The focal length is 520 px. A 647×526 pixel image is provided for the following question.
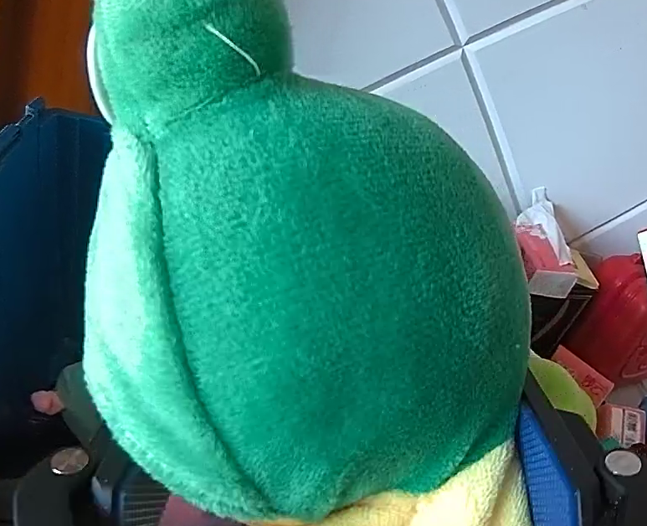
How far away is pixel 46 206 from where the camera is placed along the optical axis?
0.468 meters

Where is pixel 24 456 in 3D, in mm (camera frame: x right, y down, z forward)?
(-245, 162, 350)

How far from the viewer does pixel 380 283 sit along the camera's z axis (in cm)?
7.6

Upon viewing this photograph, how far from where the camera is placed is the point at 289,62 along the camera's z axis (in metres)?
0.087

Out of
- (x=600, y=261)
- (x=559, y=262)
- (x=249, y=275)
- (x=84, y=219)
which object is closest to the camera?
(x=249, y=275)

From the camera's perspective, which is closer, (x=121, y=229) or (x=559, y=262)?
(x=121, y=229)

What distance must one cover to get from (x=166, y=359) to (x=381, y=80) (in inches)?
25.35

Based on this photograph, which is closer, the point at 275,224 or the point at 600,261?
the point at 275,224

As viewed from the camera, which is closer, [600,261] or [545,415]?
[545,415]

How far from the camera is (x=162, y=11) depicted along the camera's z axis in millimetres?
74

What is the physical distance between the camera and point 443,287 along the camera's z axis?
0.265 ft

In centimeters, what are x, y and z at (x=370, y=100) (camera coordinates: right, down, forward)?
(0.8, -2.9, 8.7)

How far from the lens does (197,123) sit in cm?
7.8

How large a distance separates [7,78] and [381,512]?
0.589m

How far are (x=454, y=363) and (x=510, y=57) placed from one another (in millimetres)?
680

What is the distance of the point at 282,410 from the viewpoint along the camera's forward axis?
73 mm

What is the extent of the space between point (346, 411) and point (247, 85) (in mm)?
54

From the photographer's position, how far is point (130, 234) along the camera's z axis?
73mm

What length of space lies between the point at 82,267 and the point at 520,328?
55.0cm

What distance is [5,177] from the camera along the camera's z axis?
1.211ft

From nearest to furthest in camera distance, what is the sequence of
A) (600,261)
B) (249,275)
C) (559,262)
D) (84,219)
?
(249,275)
(84,219)
(559,262)
(600,261)

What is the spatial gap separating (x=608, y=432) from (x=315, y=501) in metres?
0.756

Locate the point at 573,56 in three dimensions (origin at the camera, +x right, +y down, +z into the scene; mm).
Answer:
(366, -297, 644)
